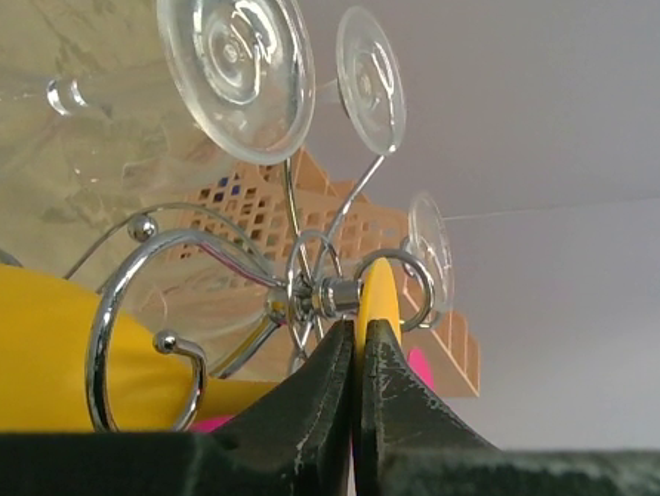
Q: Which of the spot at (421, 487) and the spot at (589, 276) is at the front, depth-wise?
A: spot at (421, 487)
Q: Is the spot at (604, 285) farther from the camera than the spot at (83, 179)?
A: Yes
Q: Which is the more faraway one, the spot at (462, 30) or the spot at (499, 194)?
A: spot at (499, 194)
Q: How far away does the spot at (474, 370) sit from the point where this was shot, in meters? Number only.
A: 0.743
